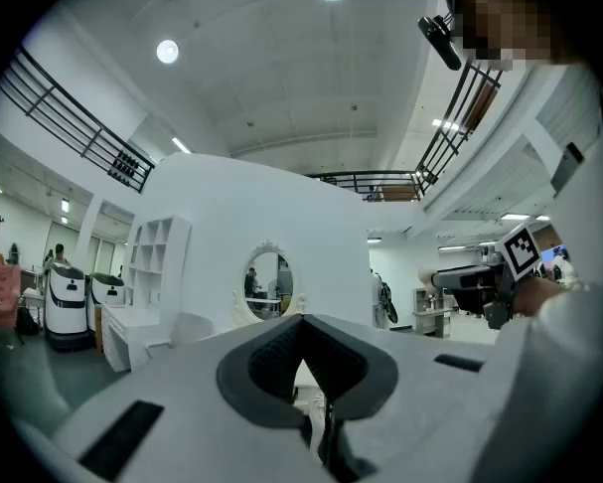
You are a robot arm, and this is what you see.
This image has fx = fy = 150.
From where the picture was taken, the spot at pixel (395, 196) is about 10.0 feet away.
The spot at pixel (298, 280) and the spot at pixel (278, 122) sit about 16.9 feet from each other.
The photo places the spot at pixel (221, 114) at a depth of 11.7 feet.
Depth-wise, of the spot at pixel (399, 263) and the spot at pixel (278, 122), the nearer is the spot at pixel (399, 263).
